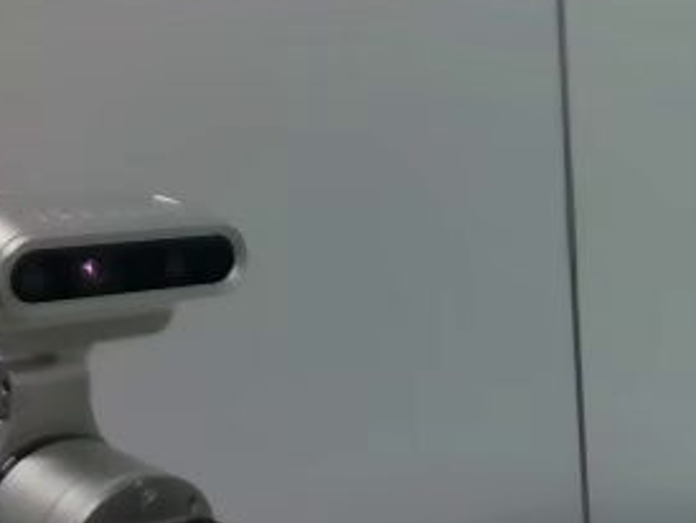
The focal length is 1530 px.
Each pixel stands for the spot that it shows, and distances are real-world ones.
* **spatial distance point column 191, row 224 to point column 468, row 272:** 35.8 cm
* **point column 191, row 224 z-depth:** 53.0 cm
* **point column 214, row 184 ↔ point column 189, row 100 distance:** 4.7 cm
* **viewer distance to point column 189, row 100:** 83.1 cm
